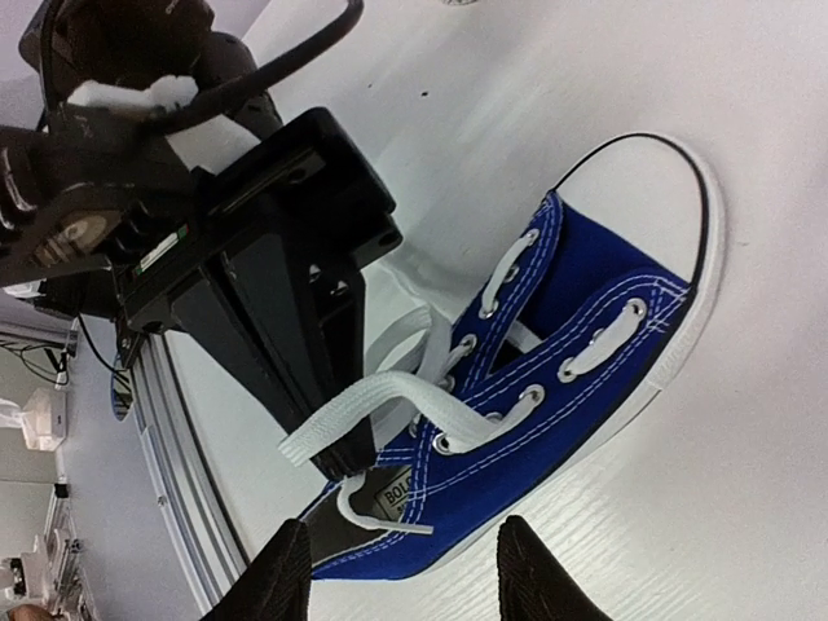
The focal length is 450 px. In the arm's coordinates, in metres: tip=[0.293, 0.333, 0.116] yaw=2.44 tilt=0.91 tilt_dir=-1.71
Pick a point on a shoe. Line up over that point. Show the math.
Shoe: at (590, 311)
Where the gripper would land: (536, 487)
Offset right in the picture: about 0.030 m
Offset up in the picture: about 0.063 m
Picture right, in the arm's axes = (cos(yaw), sin(yaw)) = (cos(2.44), sin(2.44)) = (-0.764, 0.645)
Picture up, in the arm's axes = (-sin(yaw), cos(yaw)) = (-0.645, -0.764)
Move = offset right * picture right + offset up * picture up = 0.030 * (-0.764, 0.645) + 0.063 * (-0.645, -0.764) = (-0.064, -0.029) m
Goal = tip + move = (0.293, 0.333) + (-0.064, -0.029) = (0.229, 0.304) m
Length of the move = sqrt((-0.064)^2 + (-0.029)^2) = 0.070 m
Lined up before moving (within 0.02 m)? 0.070 >= 0.02, so no
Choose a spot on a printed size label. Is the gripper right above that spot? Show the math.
Printed size label: at (392, 498)
Where the gripper would land: (536, 487)
Offset right in the picture: about -0.046 m
Offset up in the picture: about -0.001 m
Picture right, in the arm's axes = (cos(yaw), sin(yaw)) = (cos(2.44), sin(2.44)) = (-0.764, 0.645)
Picture up, in the arm's axes = (-sin(yaw), cos(yaw)) = (-0.645, -0.764)
Move = offset right * picture right + offset up * picture up = -0.046 * (-0.764, 0.645) + (-0.001) * (-0.645, -0.764) = (0.036, -0.029) m
Goal = tip + move = (0.293, 0.333) + (0.036, -0.029) = (0.329, 0.304) m
Length of the move = sqrt(0.036^2 + (-0.029)^2) = 0.046 m
Lined up (within 0.02 m)? 0.046 >= 0.02, so no
